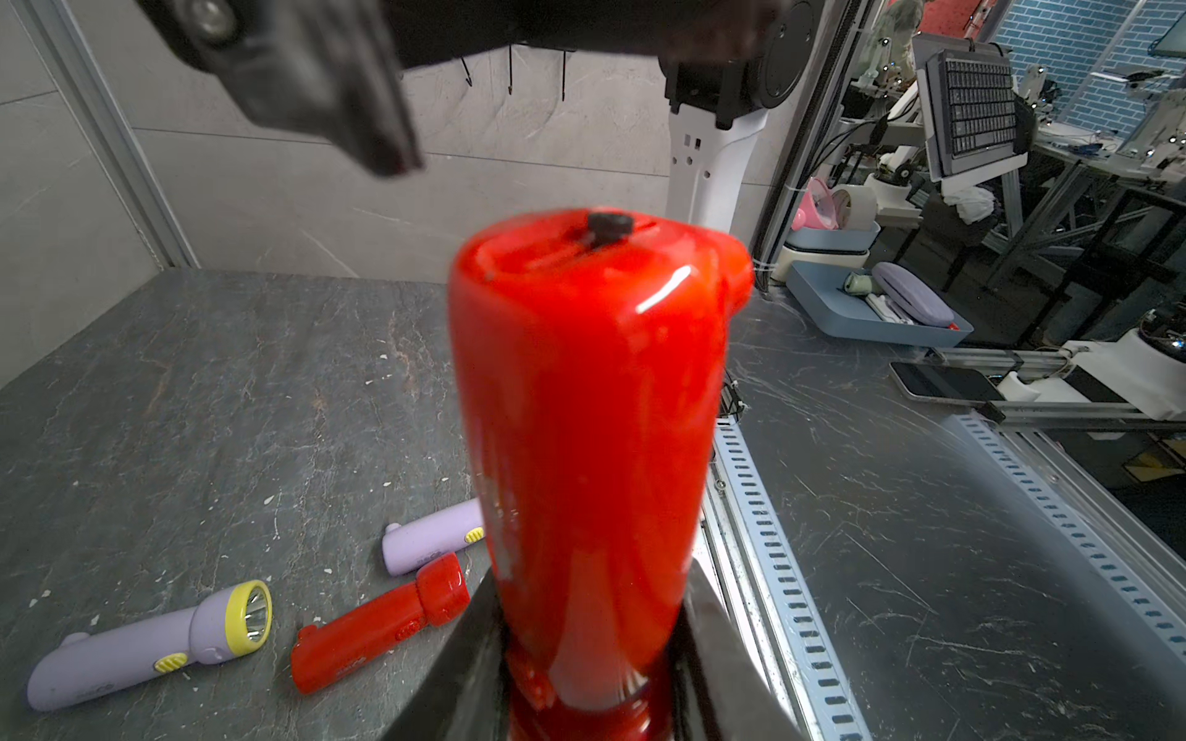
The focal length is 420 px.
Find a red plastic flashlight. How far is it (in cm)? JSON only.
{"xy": [331, 649], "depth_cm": 29.8}
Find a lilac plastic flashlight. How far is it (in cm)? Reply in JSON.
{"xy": [216, 631], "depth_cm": 29.0}
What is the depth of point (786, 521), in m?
0.440
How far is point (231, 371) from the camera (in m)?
0.515
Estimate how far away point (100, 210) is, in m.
0.568
